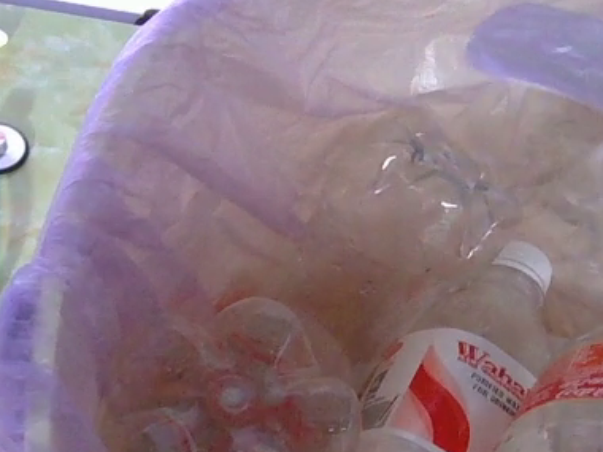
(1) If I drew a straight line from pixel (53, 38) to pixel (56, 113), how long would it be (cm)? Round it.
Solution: The distance is about 8 cm.
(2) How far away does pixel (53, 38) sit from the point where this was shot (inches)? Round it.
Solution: It's 20 in away.
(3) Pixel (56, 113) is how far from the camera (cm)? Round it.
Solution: Roughly 47 cm.
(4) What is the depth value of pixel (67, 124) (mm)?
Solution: About 466 mm.
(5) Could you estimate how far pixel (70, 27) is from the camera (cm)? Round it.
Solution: Close to 52 cm.
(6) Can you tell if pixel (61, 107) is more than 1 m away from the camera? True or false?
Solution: False
